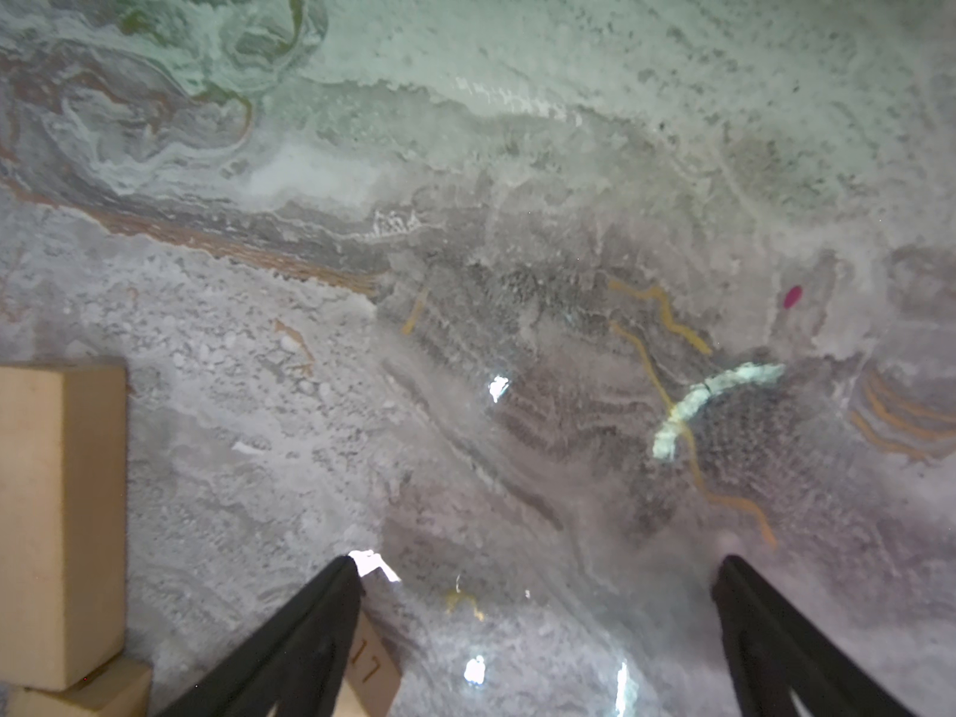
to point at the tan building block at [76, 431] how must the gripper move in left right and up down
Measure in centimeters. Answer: 11.2 cm to the left and 2.8 cm up, then it's aligned.
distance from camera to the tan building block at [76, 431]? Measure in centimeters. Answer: It's roughly 9.8 cm from the lens.
